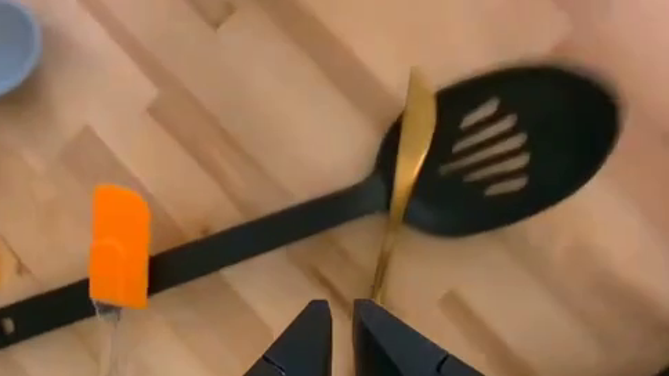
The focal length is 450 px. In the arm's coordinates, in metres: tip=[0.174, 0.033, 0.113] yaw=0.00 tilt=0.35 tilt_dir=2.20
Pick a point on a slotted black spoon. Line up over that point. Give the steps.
Slotted black spoon: pixel (517, 132)
Spot straight below the gripper: (378, 261)
Error right in the image ~ 0.065 m
Error up in the image ~ 0.064 m
Image right, in the arm's axes = (cos(yaw), sin(yaw)) = (cos(0.00), sin(0.00)) = (1.000, 0.000)
Image up, in the arm's axes = (-sin(yaw), cos(yaw)) = (0.000, 1.000)
Move = error right * image right + error up * image up = 0.065 * (1.000, 0.000) + 0.064 * (0.000, 1.000) = (0.065, 0.064) m
Target = tip + move = (0.174, 0.033) + (0.065, 0.064) = (0.239, 0.097) m
Distance to move = sqrt(0.065**2 + 0.064**2) = 0.091 m
Already lined up (within 0.02 m)? 0.091 >= 0.02, so no
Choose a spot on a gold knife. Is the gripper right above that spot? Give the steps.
Gold knife: pixel (397, 180)
Spot straight below the gripper: (378, 261)
Error right in the image ~ 0.009 m
Error up in the image ~ 0.041 m
Image right, in the arm's axes = (cos(yaw), sin(yaw)) = (cos(0.00), sin(0.00)) = (1.000, 0.000)
Image up, in the arm's axes = (-sin(yaw), cos(yaw)) = (0.000, 1.000)
Move = error right * image right + error up * image up = 0.009 * (1.000, 0.000) + 0.041 * (0.000, 1.000) = (0.009, 0.041) m
Target = tip + move = (0.174, 0.033) + (0.009, 0.041) = (0.183, 0.074) m
Distance to move = sqrt(0.009**2 + 0.041**2) = 0.042 m
Lined up (within 0.02 m)? 0.042 >= 0.02, so no
